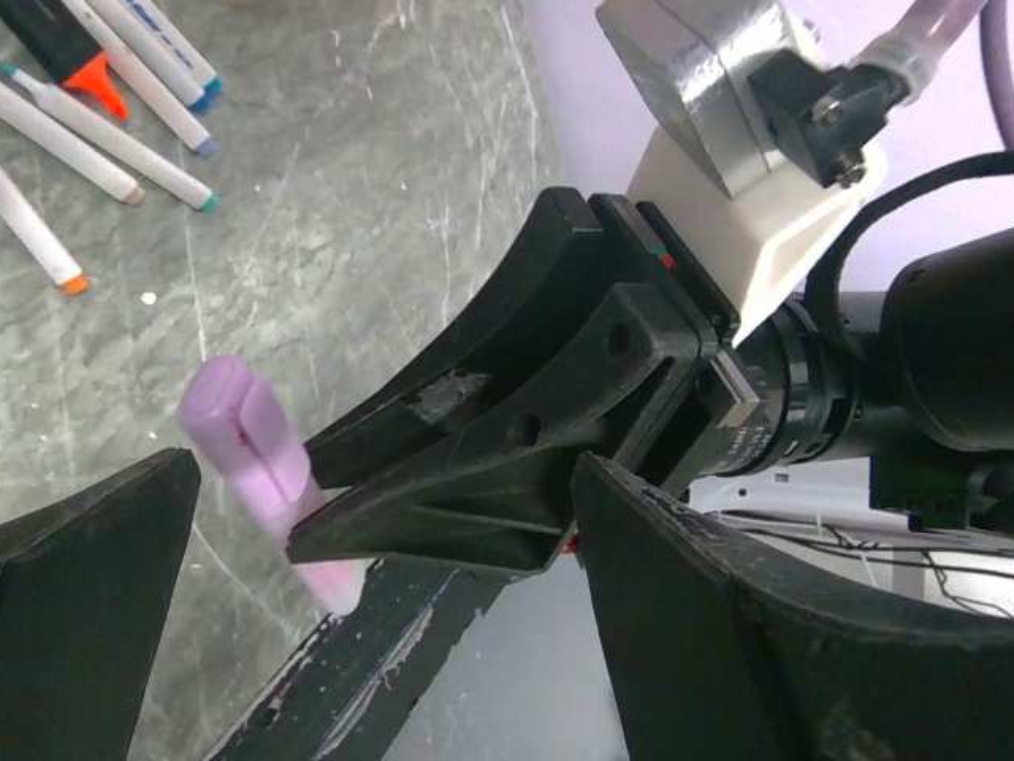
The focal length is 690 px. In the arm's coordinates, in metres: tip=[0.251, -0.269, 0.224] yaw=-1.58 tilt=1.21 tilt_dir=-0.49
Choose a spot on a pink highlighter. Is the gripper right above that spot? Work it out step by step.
Pink highlighter: pixel (232, 416)
Where the gripper would land: (0, 452)
Gap right in the picture ~ -0.014 m, after correcting for the viewing angle (in raw pixels, the point is right of the landing spot)
Gap up in the picture ~ 0.011 m
Picture right, in the arm's axes = (cos(yaw), sin(yaw)) = (cos(-1.58), sin(-1.58)) = (-0.009, -1.000)
Picture up, in the arm's axes = (-sin(yaw), cos(yaw)) = (1.000, -0.009)
Move = gap right * picture right + gap up * picture up = -0.014 * (-0.009, -1.000) + 0.011 * (1.000, -0.009) = (0.011, 0.014) m
Goal = tip + move = (0.251, -0.269) + (0.011, 0.014) = (0.262, -0.255) m
Length of the move = sqrt(0.011**2 + 0.014**2) = 0.018 m
Lined up (within 0.02 m)? 0.018 < 0.02, so yes
